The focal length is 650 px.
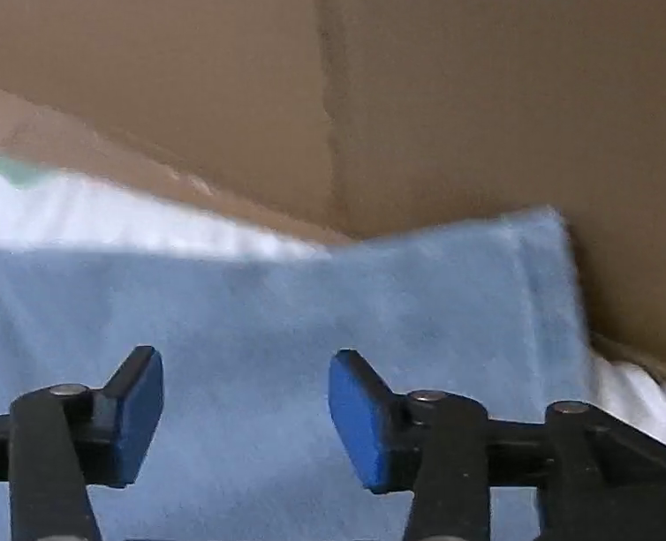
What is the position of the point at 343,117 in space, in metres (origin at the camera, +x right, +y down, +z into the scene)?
(0.005, -0.064, 0.272)

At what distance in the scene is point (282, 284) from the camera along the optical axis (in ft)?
0.938

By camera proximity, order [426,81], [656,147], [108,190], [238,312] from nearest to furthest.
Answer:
[656,147]
[426,81]
[238,312]
[108,190]

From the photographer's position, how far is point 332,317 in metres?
0.277

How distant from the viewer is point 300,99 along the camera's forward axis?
27.6cm

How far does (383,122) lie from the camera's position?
0.262 metres

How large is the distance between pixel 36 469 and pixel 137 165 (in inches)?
11.90

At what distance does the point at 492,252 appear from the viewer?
26.4 centimetres

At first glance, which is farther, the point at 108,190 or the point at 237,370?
the point at 108,190

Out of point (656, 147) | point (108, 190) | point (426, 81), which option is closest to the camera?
point (656, 147)

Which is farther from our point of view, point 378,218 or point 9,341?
point 378,218

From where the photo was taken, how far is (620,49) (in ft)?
0.601

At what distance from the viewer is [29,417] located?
0.083m

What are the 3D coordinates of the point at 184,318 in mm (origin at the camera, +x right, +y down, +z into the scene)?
(-63, 21, 274)

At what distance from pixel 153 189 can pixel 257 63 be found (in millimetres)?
102

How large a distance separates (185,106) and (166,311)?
110 millimetres

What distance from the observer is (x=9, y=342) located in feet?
0.856

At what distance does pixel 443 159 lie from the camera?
26.0 centimetres

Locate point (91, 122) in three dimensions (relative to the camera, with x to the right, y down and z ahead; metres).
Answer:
(-0.144, -0.088, 0.367)

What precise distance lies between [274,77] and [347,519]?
183 mm

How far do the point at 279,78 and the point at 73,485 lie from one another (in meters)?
0.231

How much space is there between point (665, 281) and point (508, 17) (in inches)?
5.05

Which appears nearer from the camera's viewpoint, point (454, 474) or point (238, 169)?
point (454, 474)
